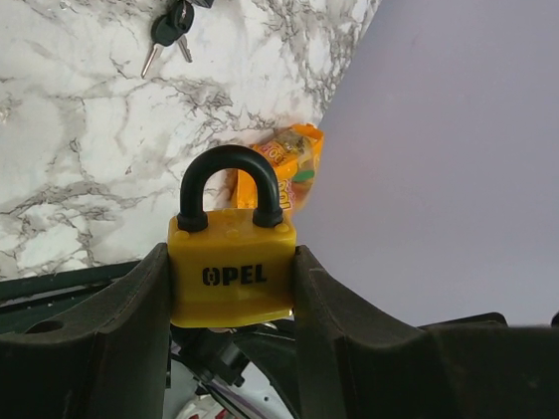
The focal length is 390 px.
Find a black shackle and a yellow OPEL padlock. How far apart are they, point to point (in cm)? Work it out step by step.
Black shackle: pixel (222, 157), depth ≈ 12.4 cm
Yellow OPEL padlock: pixel (231, 255), depth ≈ 12.9 cm
Difference in the image plane ≈ 3.2 cm
Depth difference = 12.9 - 12.4 = 0.5 cm
Total distance = √(difference in the image plane² + depth difference²) = √(3.2² + 0.5²) = 3.2 cm
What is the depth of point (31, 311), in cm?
35.6
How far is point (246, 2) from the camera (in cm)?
38.8
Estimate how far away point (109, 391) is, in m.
0.071
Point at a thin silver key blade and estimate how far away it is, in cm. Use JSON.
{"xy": [182, 41], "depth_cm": 34.0}
